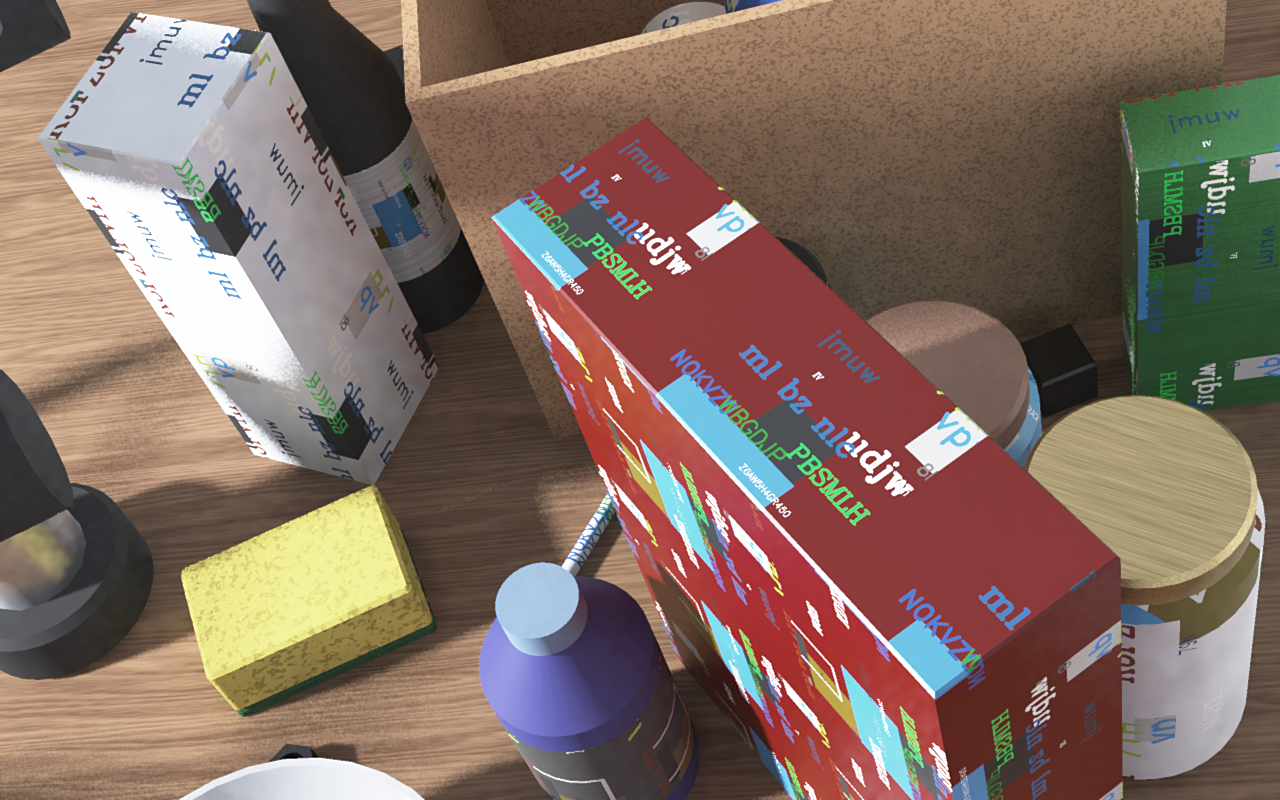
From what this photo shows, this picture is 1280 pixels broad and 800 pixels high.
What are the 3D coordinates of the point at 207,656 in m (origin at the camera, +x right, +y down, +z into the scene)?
(-0.181, 0.107, 0.768)

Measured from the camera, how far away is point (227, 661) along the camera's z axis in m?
0.765

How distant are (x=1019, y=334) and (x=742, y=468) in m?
0.381

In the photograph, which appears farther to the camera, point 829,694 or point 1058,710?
point 829,694

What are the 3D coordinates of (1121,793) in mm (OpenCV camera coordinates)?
(142, 116, 541)

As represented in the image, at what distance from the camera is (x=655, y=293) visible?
510mm

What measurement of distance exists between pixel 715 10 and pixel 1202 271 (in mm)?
274

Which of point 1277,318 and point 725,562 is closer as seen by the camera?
point 725,562

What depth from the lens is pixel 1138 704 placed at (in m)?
0.636

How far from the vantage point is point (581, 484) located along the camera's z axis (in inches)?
32.51

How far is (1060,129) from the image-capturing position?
2.356 ft

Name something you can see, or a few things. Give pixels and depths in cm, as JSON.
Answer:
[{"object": "sponge", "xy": [306, 602], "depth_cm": 77.3}, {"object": "cube", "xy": [1061, 369], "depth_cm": 77.6}]

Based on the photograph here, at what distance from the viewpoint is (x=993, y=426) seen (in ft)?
2.120

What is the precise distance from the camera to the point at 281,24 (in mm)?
755

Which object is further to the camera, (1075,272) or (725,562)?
(1075,272)

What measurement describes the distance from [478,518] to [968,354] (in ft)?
0.853

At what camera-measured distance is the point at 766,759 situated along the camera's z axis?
714 millimetres

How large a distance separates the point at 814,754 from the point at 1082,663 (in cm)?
16.8
